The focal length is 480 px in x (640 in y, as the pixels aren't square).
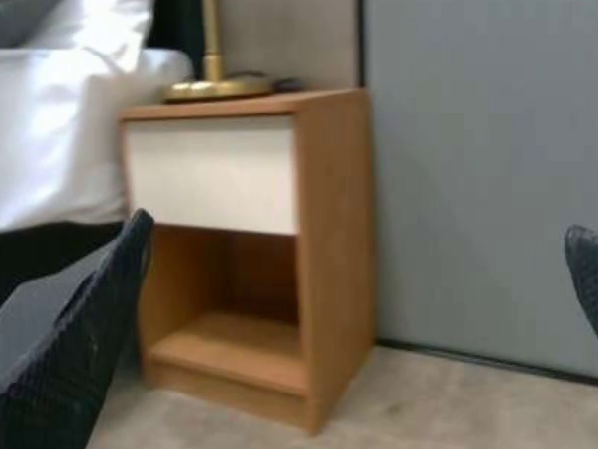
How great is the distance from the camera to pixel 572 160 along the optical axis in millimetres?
836

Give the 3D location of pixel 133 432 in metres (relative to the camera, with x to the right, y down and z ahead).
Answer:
(-0.299, 0.282, 0.873)

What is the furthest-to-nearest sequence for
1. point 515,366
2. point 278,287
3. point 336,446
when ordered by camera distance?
point 278,287 > point 515,366 > point 336,446

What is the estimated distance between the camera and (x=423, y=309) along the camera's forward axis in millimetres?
1023

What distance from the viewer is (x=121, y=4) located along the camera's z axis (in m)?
0.99

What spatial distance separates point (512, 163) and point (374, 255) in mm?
316

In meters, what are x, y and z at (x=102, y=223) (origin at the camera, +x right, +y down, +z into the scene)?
(-0.364, -0.001, 0.913)

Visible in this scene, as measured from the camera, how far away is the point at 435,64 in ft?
3.02

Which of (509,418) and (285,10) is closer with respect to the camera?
(509,418)

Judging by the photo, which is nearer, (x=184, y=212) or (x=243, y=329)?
(x=184, y=212)

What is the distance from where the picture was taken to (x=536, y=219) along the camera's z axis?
88.2 cm

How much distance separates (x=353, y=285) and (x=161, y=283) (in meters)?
0.40

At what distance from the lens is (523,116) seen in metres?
0.86

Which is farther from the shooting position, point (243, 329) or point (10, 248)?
point (243, 329)

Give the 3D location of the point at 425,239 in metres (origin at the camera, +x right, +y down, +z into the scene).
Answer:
(0.262, 0.024, 0.993)

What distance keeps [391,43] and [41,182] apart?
65.2 cm

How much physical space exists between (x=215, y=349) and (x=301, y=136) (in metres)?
0.41

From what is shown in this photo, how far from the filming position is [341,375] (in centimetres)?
92.1

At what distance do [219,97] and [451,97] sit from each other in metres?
0.44

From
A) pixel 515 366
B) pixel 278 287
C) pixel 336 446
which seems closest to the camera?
pixel 336 446

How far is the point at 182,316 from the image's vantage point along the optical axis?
3.521ft

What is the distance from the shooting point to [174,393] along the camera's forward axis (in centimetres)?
97.4

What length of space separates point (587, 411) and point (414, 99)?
533mm
